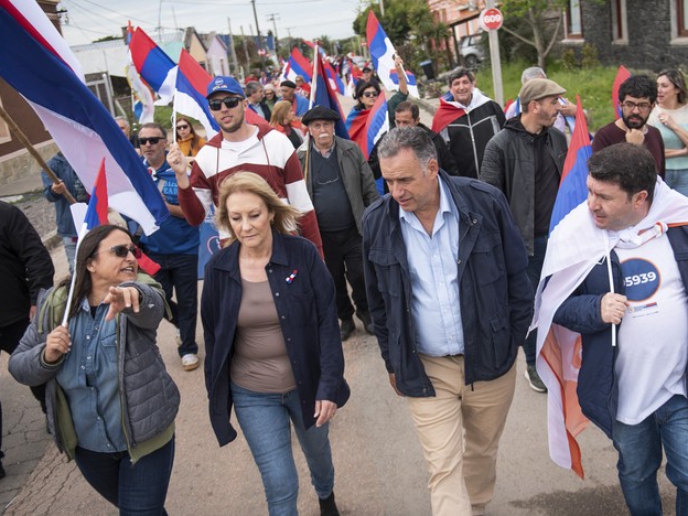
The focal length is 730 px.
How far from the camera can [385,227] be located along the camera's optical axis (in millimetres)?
3300

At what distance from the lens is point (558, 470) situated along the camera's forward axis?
418cm

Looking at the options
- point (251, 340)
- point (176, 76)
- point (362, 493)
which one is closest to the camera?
point (251, 340)

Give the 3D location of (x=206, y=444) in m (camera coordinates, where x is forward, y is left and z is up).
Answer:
(5.14, 0.96, -1.31)

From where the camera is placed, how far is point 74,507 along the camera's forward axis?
15.0 ft

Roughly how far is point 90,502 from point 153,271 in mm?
1576

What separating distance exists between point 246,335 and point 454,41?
38.1 metres

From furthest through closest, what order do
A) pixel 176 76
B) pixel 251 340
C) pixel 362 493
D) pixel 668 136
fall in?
pixel 176 76
pixel 668 136
pixel 362 493
pixel 251 340

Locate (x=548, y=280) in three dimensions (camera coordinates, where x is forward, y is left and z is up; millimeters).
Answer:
(3444, -966, -107)

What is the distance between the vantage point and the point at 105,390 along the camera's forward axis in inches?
130

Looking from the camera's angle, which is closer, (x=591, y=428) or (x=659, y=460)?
(x=659, y=460)

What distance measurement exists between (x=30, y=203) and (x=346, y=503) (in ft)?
50.5

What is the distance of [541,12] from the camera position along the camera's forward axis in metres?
26.1

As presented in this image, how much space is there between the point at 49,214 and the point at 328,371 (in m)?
14.1

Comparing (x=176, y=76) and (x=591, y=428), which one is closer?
(x=591, y=428)

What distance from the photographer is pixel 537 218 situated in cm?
481

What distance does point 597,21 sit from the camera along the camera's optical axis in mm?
24107

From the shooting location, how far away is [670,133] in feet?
19.6

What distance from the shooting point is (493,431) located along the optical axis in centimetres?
358

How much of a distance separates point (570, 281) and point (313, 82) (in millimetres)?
4953

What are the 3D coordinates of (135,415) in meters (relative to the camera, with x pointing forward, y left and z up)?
(3.28, 0.93, -0.70)

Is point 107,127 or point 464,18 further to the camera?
point 464,18

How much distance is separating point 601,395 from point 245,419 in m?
1.65
